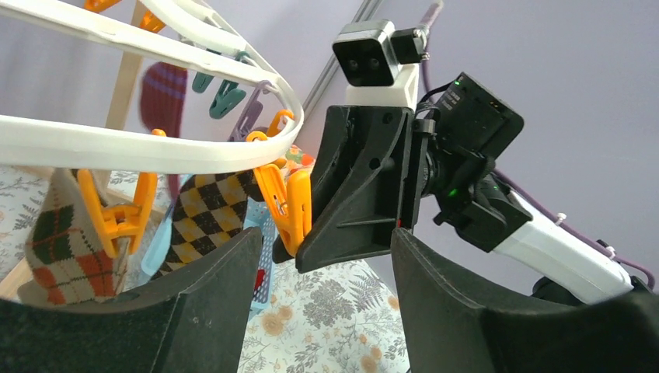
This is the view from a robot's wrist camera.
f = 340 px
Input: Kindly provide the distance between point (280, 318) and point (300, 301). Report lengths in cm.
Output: 6.7 centimeters
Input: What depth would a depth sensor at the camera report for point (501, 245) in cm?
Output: 33.5 centimeters
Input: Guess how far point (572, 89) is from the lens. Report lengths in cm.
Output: 66.8 centimeters
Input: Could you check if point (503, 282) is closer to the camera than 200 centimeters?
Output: yes
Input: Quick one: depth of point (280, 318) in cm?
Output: 64.9 centimeters
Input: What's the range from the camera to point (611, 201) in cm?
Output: 65.1 centimeters
